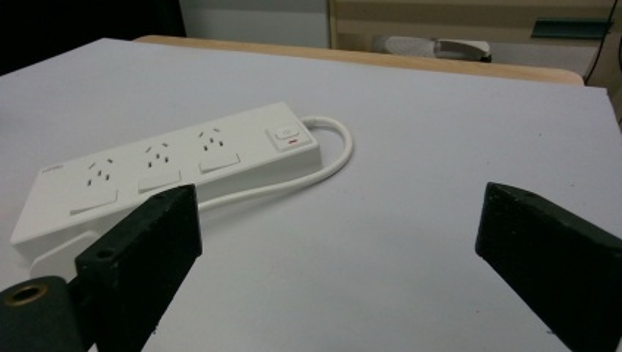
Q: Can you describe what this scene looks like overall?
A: A white power strip with its cable lies on a pale tabletop. Dark gripper fingers come into view from the left and right. Behind the table, part of a room can be seen with a few indistinct items.
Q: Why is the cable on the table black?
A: It isn't black; it's white.
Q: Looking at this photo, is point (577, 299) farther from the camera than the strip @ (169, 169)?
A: No
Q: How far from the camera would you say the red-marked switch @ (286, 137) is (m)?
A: 0.254
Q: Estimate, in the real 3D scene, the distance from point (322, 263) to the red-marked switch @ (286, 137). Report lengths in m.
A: 0.107
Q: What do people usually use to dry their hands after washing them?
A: A towel
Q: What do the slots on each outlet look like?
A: Each outlet has a cluster of small dark slots, some of them slanted.
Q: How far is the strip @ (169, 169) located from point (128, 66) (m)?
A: 0.358
